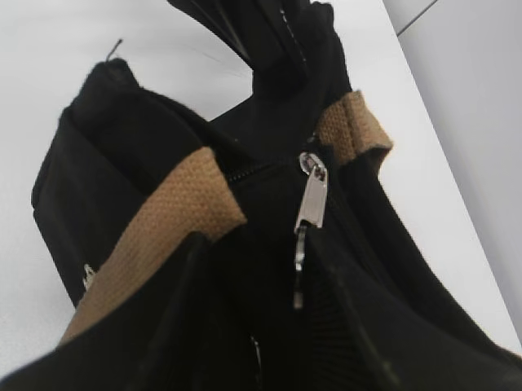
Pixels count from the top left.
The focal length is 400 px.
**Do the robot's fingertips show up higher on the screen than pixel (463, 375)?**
yes

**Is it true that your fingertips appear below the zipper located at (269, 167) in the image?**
yes

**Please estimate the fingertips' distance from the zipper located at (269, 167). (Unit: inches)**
1.2

